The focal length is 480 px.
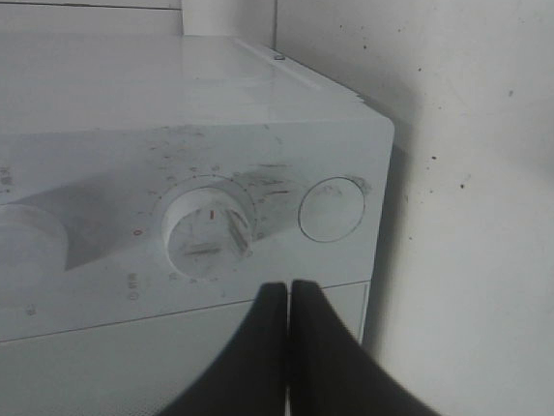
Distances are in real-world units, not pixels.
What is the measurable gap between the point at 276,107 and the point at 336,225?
6.5 centimetres

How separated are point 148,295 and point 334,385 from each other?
165 mm

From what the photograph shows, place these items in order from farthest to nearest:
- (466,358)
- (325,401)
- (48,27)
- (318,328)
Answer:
(48,27) → (466,358) → (318,328) → (325,401)

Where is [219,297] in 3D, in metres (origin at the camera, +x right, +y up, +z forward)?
(-0.028, -0.044, 0.238)

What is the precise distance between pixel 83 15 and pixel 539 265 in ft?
2.807

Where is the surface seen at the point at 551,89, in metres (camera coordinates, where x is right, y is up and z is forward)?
(0.092, 0.040, 0.161)

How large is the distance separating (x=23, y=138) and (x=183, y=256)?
0.074m

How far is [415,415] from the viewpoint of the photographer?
0.216 ft

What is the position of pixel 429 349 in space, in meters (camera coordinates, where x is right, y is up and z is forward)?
(0.076, -0.071, 0.244)

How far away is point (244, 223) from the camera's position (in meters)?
0.204

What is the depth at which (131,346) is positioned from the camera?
23.4 centimetres

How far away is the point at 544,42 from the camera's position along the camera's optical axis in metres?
0.162

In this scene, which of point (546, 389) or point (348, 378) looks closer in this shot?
point (348, 378)

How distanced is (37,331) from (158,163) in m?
0.092

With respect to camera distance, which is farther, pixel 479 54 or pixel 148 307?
pixel 148 307

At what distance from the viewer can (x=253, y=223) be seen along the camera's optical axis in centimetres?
22.4

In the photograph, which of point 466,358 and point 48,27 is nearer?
point 466,358

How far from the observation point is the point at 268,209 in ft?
0.734

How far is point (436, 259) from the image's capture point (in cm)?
23.2

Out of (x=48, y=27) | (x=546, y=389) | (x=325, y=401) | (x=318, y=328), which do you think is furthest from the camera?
(x=48, y=27)

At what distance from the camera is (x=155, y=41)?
430mm

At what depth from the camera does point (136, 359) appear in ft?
0.781

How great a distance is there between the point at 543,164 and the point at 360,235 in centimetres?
9.9
